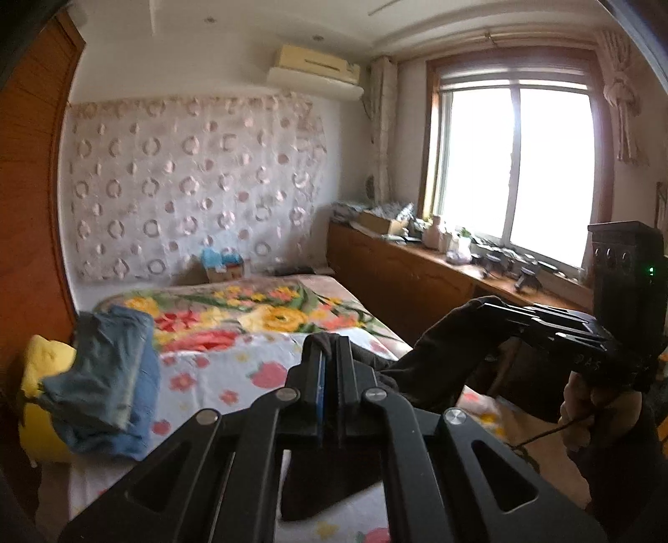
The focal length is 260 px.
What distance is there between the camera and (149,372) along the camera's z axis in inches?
12.60

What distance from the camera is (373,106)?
76.60 inches

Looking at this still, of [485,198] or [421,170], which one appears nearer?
[485,198]

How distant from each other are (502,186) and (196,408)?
6.560ft

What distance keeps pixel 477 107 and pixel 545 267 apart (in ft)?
4.29

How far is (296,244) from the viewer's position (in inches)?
89.62

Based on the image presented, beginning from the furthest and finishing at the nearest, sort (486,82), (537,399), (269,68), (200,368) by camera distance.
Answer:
(269,68) > (486,82) > (537,399) > (200,368)

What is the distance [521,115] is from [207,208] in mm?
2443

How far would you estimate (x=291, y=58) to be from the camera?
147.7 cm

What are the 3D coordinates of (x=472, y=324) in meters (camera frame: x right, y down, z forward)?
(0.108, 0.036, 0.174)

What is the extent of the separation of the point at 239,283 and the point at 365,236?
1.04 m

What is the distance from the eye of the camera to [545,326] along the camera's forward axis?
0.429ft

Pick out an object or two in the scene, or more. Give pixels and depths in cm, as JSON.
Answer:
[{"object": "bed", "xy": [234, 376], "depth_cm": 44.9}]

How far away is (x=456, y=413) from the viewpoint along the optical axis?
6.6cm

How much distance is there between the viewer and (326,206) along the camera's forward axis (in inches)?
91.87

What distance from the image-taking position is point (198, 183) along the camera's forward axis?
1698 mm

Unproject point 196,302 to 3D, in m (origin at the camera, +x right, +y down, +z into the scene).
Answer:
(-0.714, 0.130, 1.216)

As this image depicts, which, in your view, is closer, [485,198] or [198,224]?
[485,198]
